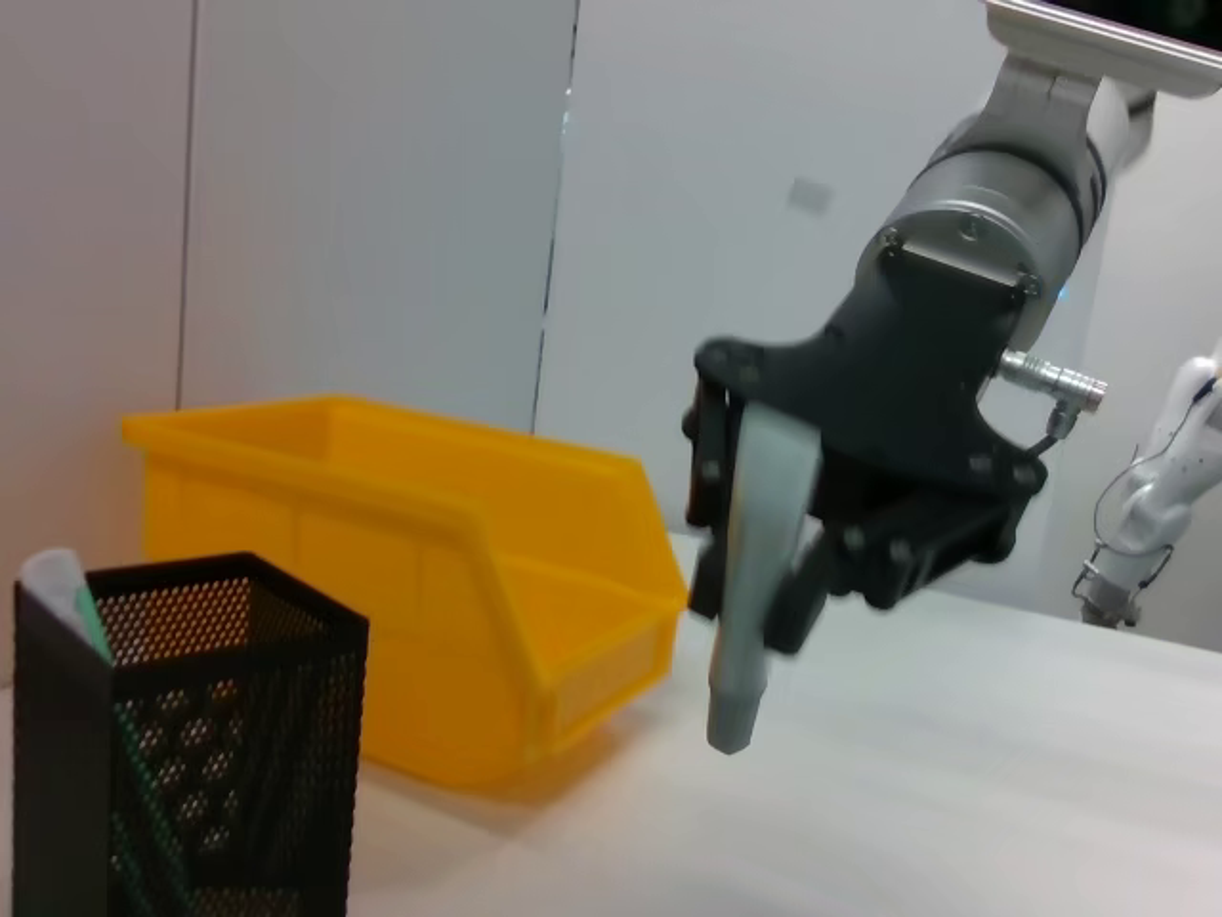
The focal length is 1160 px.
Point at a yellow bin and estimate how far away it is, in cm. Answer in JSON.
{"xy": [493, 562], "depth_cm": 42.0}
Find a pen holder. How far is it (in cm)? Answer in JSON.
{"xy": [184, 768], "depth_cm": 29.6}
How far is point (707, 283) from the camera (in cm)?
88.7
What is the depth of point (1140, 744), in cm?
59.5
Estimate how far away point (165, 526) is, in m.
0.500
